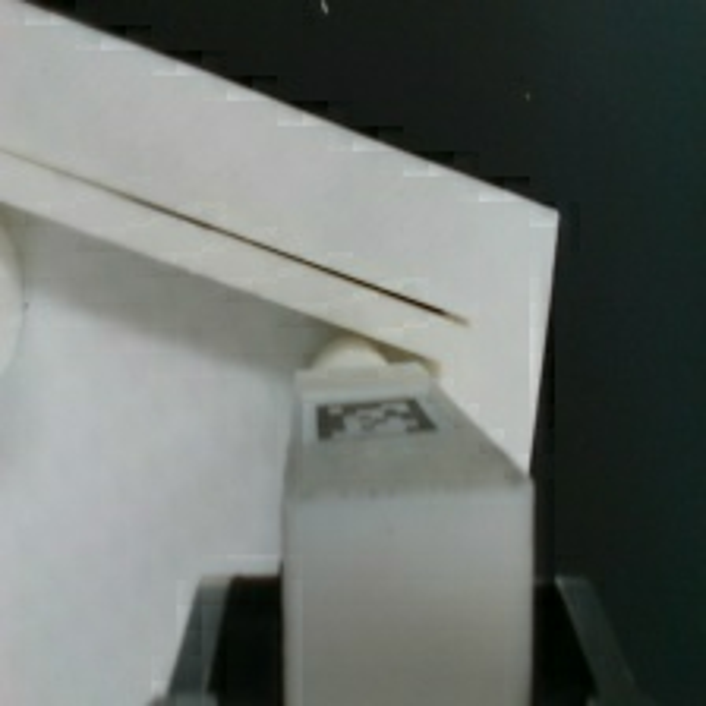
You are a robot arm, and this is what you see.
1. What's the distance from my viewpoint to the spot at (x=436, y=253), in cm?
12.8 cm, roughly.
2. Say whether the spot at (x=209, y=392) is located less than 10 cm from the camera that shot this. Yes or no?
no
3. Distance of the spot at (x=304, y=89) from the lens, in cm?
It's roughly 15.1 cm from the lens.
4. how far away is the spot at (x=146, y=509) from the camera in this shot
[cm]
Maybe 15.3 cm.
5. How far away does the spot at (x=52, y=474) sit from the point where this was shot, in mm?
Roughly 151 mm from the viewpoint.
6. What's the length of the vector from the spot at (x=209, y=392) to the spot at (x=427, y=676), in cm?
Looks like 10.5 cm.
